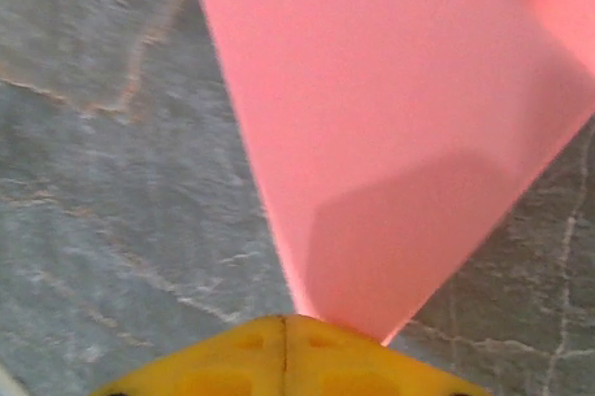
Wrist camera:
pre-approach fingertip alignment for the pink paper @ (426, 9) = 23 mm to the right; 56 mm up
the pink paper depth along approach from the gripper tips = 18 mm
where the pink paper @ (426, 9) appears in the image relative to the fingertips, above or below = above
